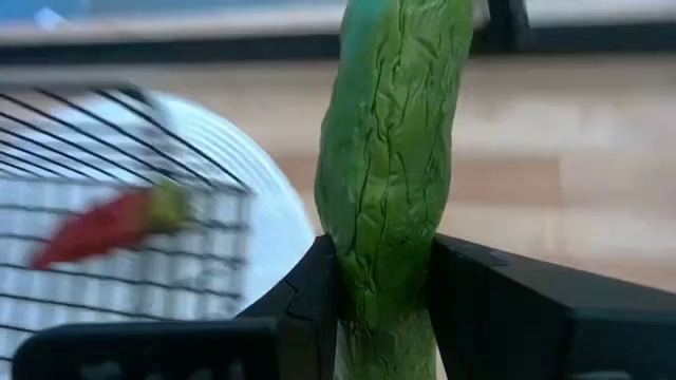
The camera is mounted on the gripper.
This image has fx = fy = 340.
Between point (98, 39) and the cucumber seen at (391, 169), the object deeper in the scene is point (98, 39).
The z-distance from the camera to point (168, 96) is 29.3 cm.
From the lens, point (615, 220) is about 22.2 cm away.
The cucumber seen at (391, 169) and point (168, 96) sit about 28.0 cm from each other.
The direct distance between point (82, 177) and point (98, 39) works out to 13.0 cm.
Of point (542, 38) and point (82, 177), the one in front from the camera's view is point (542, 38).
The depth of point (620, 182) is 22.4 cm.
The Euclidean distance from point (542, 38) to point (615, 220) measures 13.4 cm.
